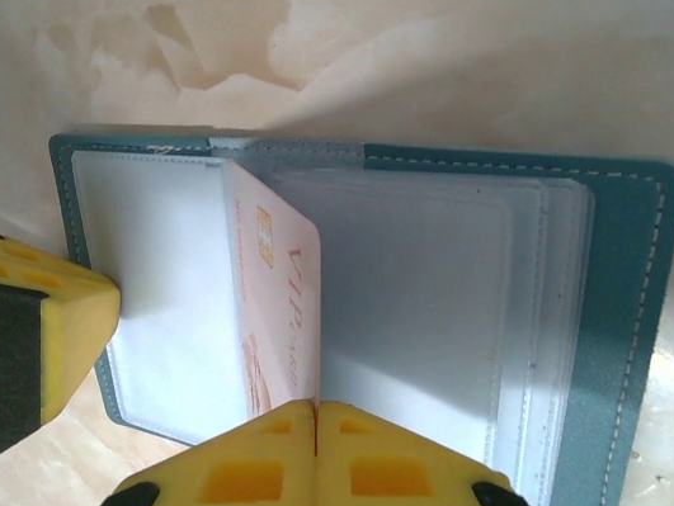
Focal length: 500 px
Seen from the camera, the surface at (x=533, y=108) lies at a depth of 3.8 inches.
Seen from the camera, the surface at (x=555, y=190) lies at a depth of 4.0 inches.
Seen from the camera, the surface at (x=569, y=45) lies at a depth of 3.6 inches.
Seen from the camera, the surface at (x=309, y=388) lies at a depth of 3.7 inches.
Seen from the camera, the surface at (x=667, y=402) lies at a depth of 4.3 inches.
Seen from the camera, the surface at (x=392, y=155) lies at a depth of 4.4 inches.
